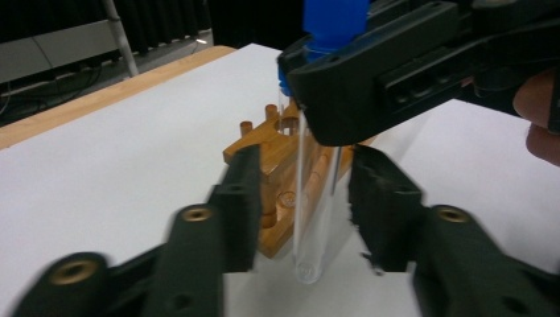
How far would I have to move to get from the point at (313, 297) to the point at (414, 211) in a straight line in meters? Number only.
0.140

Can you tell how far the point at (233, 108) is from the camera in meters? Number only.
0.370

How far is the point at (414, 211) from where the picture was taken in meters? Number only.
0.073

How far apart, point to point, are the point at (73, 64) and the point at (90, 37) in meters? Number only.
0.461

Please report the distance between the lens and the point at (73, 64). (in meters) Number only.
1.768

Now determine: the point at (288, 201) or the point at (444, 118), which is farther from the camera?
point at (444, 118)

